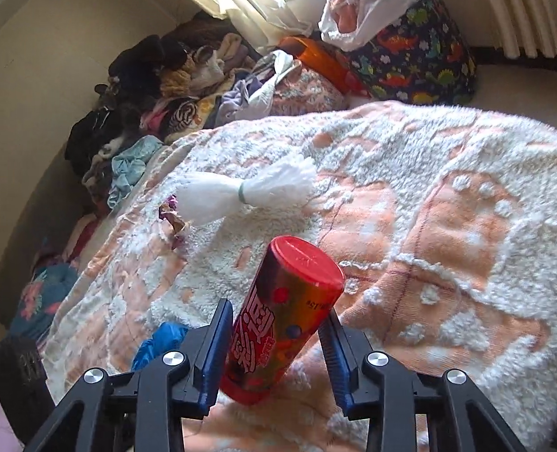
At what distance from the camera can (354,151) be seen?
8.18 inches

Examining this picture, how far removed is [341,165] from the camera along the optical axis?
0.210 metres

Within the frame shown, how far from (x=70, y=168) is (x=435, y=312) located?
2.239m

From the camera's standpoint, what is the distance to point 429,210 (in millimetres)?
127

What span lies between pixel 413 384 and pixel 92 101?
2.468m

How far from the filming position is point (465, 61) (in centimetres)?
69.6

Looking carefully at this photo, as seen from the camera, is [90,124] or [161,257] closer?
[161,257]

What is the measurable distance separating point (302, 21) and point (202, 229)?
5.242 ft

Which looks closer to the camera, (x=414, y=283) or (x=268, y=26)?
(x=414, y=283)

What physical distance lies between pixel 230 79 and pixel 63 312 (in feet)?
4.853

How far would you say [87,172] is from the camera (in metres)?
1.328

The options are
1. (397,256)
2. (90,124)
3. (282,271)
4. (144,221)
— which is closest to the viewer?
(282,271)

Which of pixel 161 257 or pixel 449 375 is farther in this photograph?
pixel 161 257

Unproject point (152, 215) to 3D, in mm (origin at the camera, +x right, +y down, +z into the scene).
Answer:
(-240, -22, 482)

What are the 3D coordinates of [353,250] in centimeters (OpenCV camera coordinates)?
(4.3, 1.4, 15.2)

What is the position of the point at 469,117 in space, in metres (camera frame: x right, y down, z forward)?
(0.143, -0.084, 0.156)

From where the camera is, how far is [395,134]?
18.4 cm

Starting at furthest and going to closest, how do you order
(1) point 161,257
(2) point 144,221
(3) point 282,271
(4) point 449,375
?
(2) point 144,221 → (1) point 161,257 → (3) point 282,271 → (4) point 449,375

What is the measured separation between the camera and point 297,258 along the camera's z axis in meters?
0.099

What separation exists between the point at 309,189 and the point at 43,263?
1.907 m

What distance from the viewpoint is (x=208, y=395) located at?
6.6cm

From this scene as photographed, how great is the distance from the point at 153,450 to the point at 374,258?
0.438ft

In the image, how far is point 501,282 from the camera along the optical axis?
0.306ft
